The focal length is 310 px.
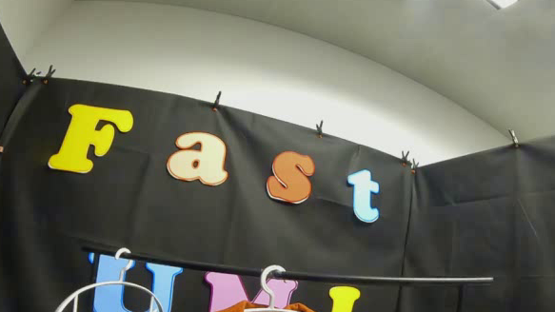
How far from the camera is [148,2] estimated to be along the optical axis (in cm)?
221.7

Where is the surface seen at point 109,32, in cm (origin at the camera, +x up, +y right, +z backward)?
(115.4, -122.6, -190.5)

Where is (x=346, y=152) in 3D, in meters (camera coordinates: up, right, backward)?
(0.027, 0.347, -1.506)

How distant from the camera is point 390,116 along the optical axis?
2248mm

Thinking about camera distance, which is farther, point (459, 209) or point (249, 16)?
point (249, 16)

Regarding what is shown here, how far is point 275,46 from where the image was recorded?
2.31 meters

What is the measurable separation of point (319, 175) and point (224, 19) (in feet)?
6.03

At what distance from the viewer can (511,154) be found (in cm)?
110.4

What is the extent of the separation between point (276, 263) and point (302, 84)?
1.52m

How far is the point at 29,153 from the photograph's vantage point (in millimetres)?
939

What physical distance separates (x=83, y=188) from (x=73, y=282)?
397 millimetres

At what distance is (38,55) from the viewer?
1.61m

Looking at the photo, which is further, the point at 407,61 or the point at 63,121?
the point at 407,61

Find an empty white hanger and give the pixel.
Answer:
(108,300)

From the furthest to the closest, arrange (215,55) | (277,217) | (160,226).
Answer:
(215,55)
(277,217)
(160,226)

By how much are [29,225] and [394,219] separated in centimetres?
159.2

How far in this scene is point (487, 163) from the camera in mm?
1126

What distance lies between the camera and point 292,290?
104.2 cm

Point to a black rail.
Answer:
(376, 279)
